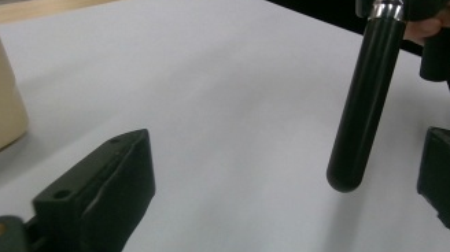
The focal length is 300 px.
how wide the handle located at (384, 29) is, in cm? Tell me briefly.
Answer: Probably around 1.5 cm.
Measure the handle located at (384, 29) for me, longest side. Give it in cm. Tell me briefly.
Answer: close to 7.6 cm
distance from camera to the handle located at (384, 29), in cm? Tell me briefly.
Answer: 12.3 cm or so.
